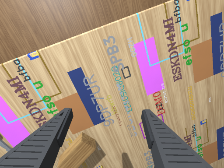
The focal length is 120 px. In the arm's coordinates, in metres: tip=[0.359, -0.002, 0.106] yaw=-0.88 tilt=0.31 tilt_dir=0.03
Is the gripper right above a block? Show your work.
Block: at (77, 151)
Spot straight below the gripper: (99, 84)
Offset right in the picture ≈ -0.038 m
Offset up in the picture ≈ -0.105 m
Picture right, in the arm's axes = (cos(yaw), sin(yaw)) = (cos(-0.88), sin(-0.88)) = (0.637, -0.771)
Picture up, in the arm's axes = (-sin(yaw), cos(yaw)) = (0.771, 0.637)
Move = offset right · picture right + offset up · picture up = -0.038 · (0.637, -0.771) + (-0.105) · (0.771, 0.637) = (-0.105, -0.038) m
New position = tip + move = (0.359, -0.002) + (-0.105, -0.038) = (0.254, -0.040) m
Distance to move = √((-0.105)² + (-0.038)²) = 0.112 m
Lined up (within 0.02 m)? 0.112 ≥ 0.02, so no
